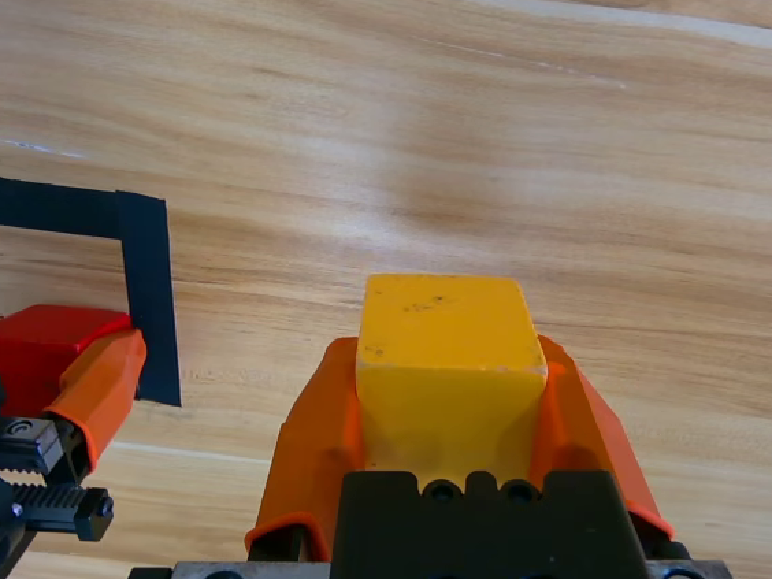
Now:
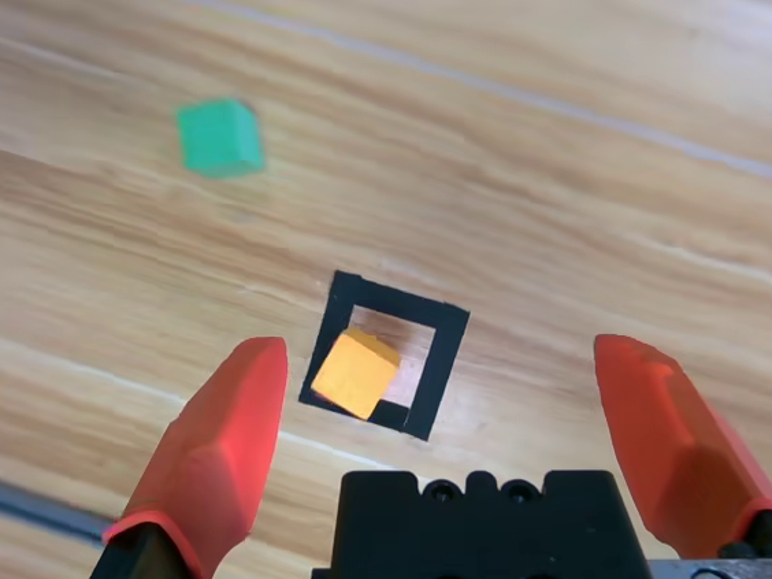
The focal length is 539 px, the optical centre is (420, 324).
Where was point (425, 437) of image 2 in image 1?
[176, 401]
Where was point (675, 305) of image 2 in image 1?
[531, 122]
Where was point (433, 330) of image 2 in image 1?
[117, 242]
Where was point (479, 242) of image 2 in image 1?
[130, 62]
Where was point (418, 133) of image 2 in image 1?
out of view
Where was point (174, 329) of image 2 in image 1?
out of view
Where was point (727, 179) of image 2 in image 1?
out of view
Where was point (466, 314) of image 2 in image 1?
[160, 204]
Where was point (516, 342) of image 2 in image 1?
[261, 239]
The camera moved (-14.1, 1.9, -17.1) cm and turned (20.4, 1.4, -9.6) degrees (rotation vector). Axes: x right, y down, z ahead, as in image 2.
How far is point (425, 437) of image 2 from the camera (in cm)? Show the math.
Match in image 1: (176, 401)
Lens distortion: small
Corrected for the turn = (176, 401) rotated by (-20.4, -1.4, 9.6) degrees = (104, 567)
Shift in x = 104 − 425 = -321 px
Pixels from centre = 104 − 420 = -316 px
Depth = (focal length × move right − pixels from centre × move ahead) / shift = (539 × (-14.1) − (-316) × (-17.1)) / (-321) = (-7599.9 − 5403.6) / (-321) = -13003.5 / (-321) = 40.5 cm
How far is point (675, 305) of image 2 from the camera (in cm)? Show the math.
Match in image 1: (531, 122)
Lens distortion: small
Corrected for the turn = (531, 122) rotated by (-20.4, -1.4, 9.6) degrees = (526, 341)
Shift in x = 526 − 675 = -149 px
Pixels from centre = 526 − 420 = 106 px
Depth = (focal length × move right − pixels from centre × move ahead) / shift = (539 × (-14.1) − 106 × (-17.1)) / (-149) = (-7599.9 − (-1812.6)) / (-149) = -5787.3 / (-149) = 38.8 cm
